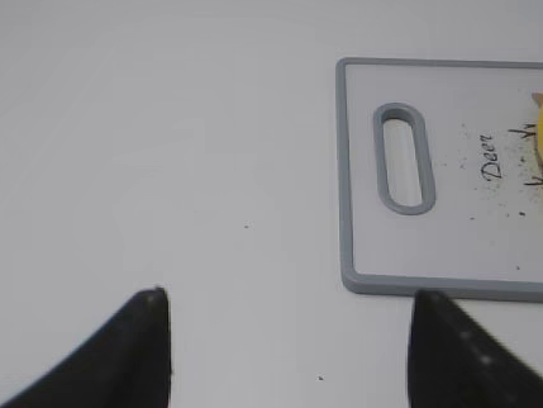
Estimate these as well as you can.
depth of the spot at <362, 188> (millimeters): 444
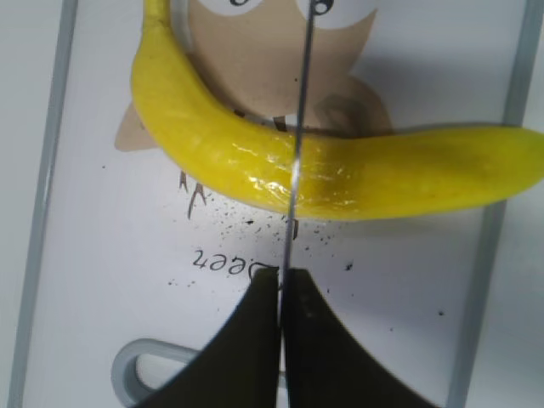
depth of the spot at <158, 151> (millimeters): 205
